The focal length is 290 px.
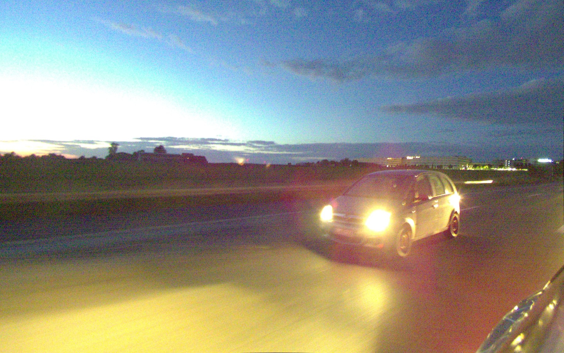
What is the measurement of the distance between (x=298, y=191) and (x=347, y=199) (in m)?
11.7

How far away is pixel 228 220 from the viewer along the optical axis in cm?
934

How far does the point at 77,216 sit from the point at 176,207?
3.63 meters

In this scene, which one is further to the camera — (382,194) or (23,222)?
(23,222)

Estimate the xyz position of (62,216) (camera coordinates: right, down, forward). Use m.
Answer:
(-7.49, 1.43, 10.10)

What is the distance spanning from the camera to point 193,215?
34.3ft

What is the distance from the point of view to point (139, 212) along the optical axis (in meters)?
11.0

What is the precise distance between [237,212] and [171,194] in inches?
141

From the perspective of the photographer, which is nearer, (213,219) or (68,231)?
(68,231)

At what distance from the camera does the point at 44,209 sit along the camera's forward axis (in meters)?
10.0

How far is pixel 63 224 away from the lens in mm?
8582

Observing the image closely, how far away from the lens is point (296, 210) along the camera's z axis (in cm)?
1215

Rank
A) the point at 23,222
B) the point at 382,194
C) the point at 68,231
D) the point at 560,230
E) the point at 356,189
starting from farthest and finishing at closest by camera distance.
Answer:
the point at 23,222 > the point at 560,230 > the point at 68,231 > the point at 356,189 > the point at 382,194

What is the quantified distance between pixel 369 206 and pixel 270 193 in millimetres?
11104

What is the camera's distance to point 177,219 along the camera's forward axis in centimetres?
959

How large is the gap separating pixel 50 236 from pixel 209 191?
7.57 metres

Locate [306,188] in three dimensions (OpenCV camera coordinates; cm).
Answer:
(181, 94, 1839)

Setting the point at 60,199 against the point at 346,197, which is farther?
the point at 60,199

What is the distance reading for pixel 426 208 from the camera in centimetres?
586

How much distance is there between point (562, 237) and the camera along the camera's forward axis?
697 centimetres

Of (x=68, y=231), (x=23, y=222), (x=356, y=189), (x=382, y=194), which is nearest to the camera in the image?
(x=382, y=194)

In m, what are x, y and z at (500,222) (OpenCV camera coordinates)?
(6.97, 1.50, 9.16)

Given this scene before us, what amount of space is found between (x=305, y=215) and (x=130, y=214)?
629 cm
